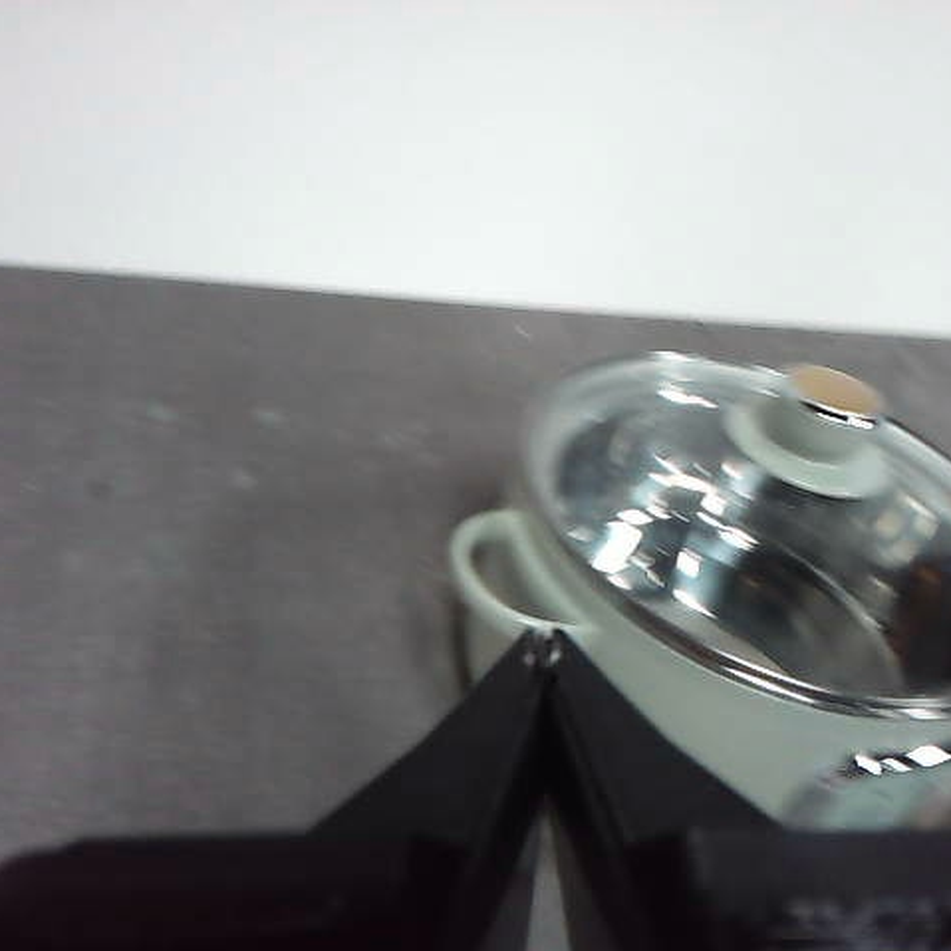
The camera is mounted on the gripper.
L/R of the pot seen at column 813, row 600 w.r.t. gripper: right
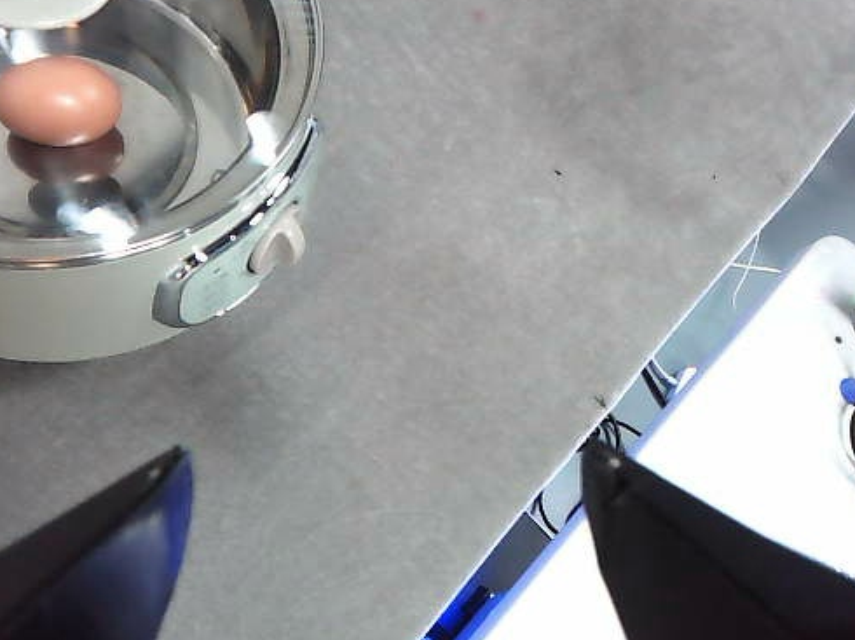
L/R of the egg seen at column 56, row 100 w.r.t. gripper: left
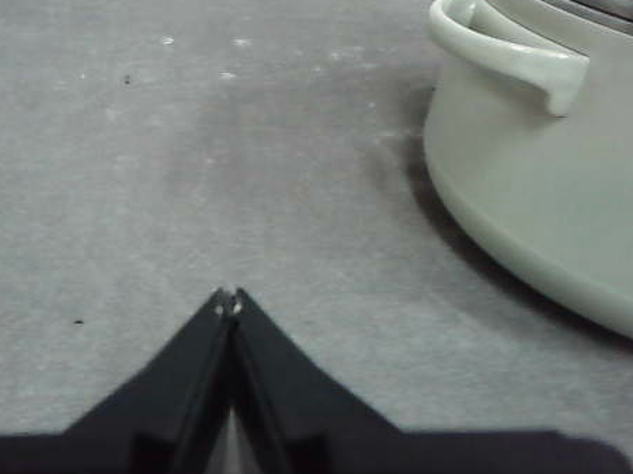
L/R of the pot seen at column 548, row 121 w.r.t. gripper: right
